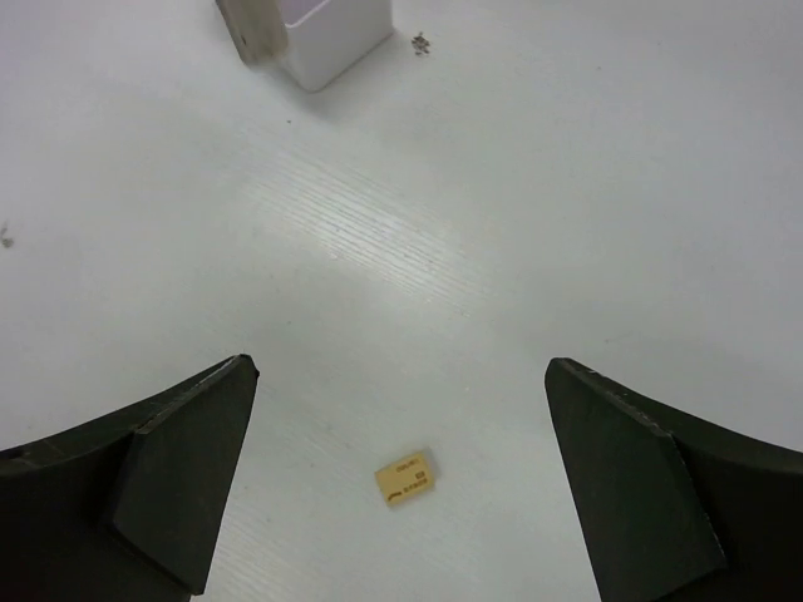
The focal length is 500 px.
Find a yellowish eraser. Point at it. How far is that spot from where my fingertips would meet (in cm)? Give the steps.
Where the fingertips would meet: pixel (397, 368), depth ≈ 14.9 cm
Yellowish eraser: pixel (408, 477), depth ≈ 30.1 cm
Ahead = object depth - fingertip depth = 30.1 - 14.9 = 15.2 cm
Right of the fingertips ≈ 0.7 cm
Down from the fingertips ≈ 8.8 cm
Straight-line distance = √(ahead² + right² + down²) = √(15.2² + 0.7² + 8.8²) = 17.6 cm
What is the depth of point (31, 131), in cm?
39.8
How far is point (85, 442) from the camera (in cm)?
8.3
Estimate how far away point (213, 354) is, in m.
0.340
